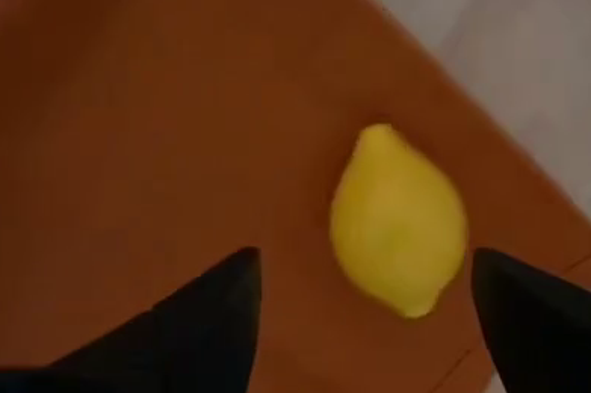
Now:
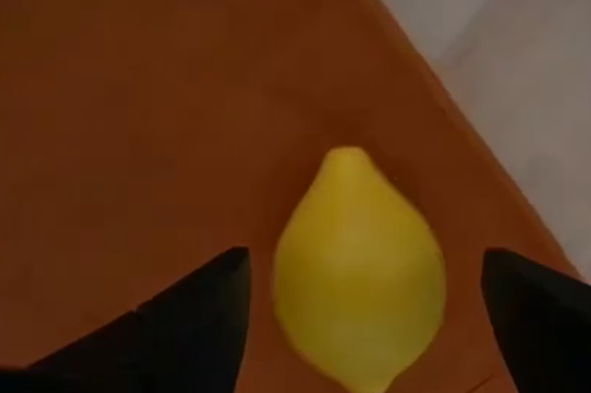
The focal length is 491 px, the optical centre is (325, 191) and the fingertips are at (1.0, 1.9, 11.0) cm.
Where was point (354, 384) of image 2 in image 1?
[403, 305]
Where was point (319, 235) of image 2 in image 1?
[362, 196]
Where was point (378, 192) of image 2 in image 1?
[404, 156]
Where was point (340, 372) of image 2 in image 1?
[391, 300]
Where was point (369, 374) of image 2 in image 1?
[415, 294]
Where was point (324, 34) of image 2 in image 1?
[344, 38]
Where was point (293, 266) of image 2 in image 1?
[346, 218]
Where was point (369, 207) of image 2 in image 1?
[398, 168]
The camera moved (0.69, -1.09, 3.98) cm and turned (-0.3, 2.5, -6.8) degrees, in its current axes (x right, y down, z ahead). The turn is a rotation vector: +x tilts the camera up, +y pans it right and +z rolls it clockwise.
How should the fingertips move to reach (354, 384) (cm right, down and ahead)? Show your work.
Same point in image 1: (403, 305)
Lens distortion: small
Without the rotation = (403, 305) rotated by (0.3, -2.5, 6.8) degrees = (367, 309)
Shift in y = 309 - 384 = -75 px
Pixels from centre = 309 - 191 = 118 px
Depth = (focal length * move down - pixels from centre * move ahead) / shift = (491 * (-1.09) - 118 * 3.98) / (-75) = (-535.19 - 469.64) / (-75) = -1004.83 / (-75) = 13.4 cm
Right of the camera = (x - centre x) * depth / focal length = (354 - 325) * 13.4 / 491 = 0.8 cm
Down from the camera = (y - centre y) * depth / focal length = (384 - 191) * 13.4 / 491 = 5.3 cm
From the fingertips = (right, down, depth) - fingertips = (0.8, 5.3, 13.4) - (1.0, 1.9, 11.0) = (-0.2, 3.4, 2.4) cm
Would closing now pinch that exact spot? no
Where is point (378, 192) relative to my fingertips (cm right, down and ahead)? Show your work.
Same point in image 1: (404, 156)
Lens distortion: small
Without the rotation = (404, 156) rotated by (0.3, -2.5, 6.8) degrees = (386, 162)
Shift in y = 162 - 192 = -30 px
Pixels from centre = 162 - 191 = -29 px
Depth = (focal length * move down - pixels from centre * move ahead) / shift = (491 * (-1.09) - (-29) * 3.98) / (-30) = (-535.19 - (-115.42)) / (-30) = -419.77 / (-30) = 14.0 cm
Right of the camera = (x - centre x) * depth / focal length = (378 - 325) * 14.0 / 491 = 1.5 cm
Down from the camera = (y - centre y) * depth / focal length = (192 - 191) * 14.0 / 491 = 0.0 cm
From the fingertips = (right, down, depth) - fingertips = (1.5, 0.0, 14.0) - (1.0, 1.9, 11.0) = (0.5, -1.9, 3.0) cm
Would closing now pinch that exact spot? no
